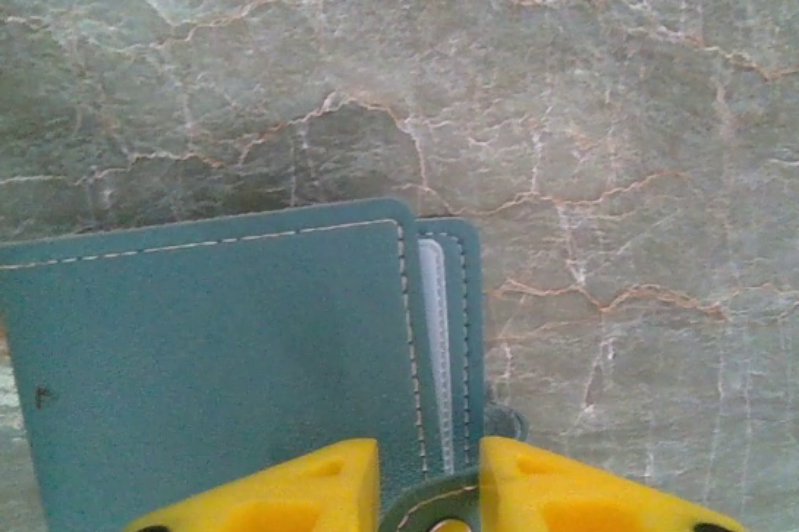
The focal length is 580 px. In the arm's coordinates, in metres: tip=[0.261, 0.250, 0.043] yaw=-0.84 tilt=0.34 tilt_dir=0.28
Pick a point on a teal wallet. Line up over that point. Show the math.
Teal wallet: at (192, 355)
Going straight down, the gripper lands at: (425, 447)
Error right in the image: about -0.037 m
Error up in the image: about 0.019 m
Image right, in the arm's axes = (cos(yaw), sin(yaw)) = (cos(-0.84), sin(-0.84)) = (0.667, -0.745)
Image up, in the arm's axes = (-sin(yaw), cos(yaw)) = (0.745, 0.667)
Move = error right * image right + error up * image up = -0.037 * (0.667, -0.745) + 0.019 * (0.745, 0.667) = (-0.011, 0.040) m
Goal = tip + move = (0.261, 0.250) + (-0.011, 0.040) = (0.250, 0.290) m
Length of the move = sqrt((-0.011)^2 + 0.040^2) = 0.041 m
Lined up already (within 0.02 m)? 0.041 >= 0.02, so no
